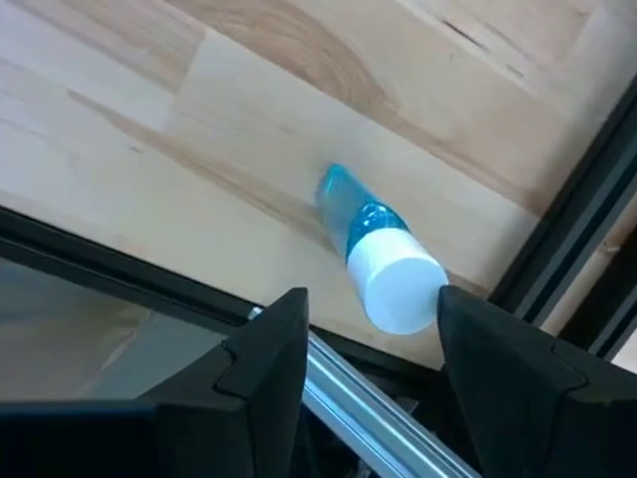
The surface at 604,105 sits 8 in from the camera.
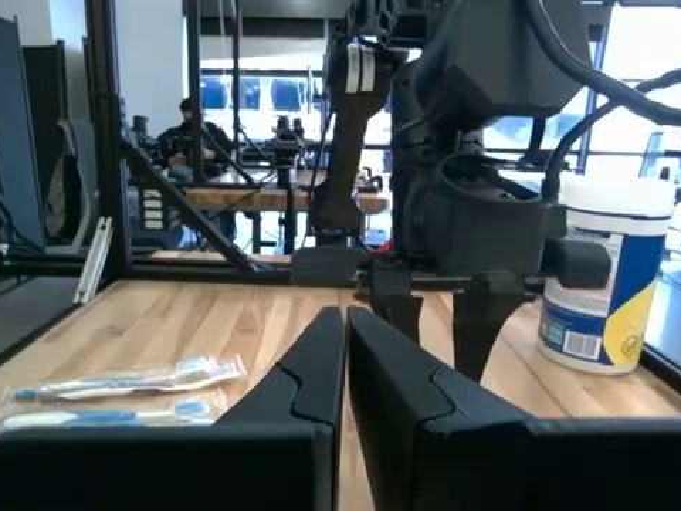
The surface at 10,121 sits 123 in from the camera.
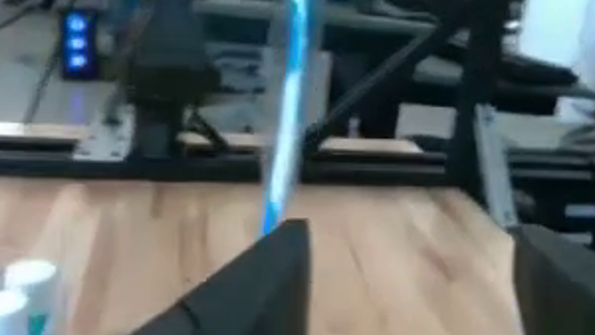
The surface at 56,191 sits 28 in from the camera.
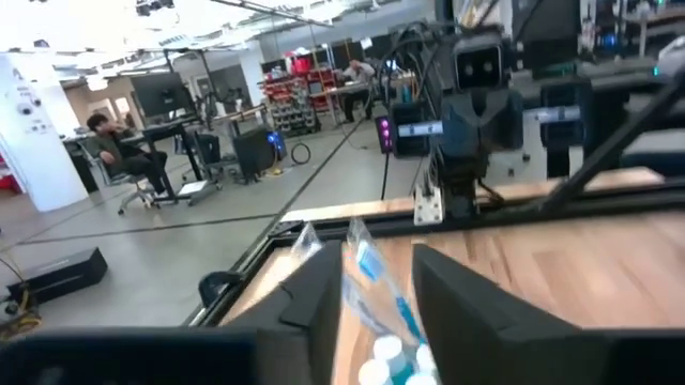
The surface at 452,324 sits 3 in from the camera.
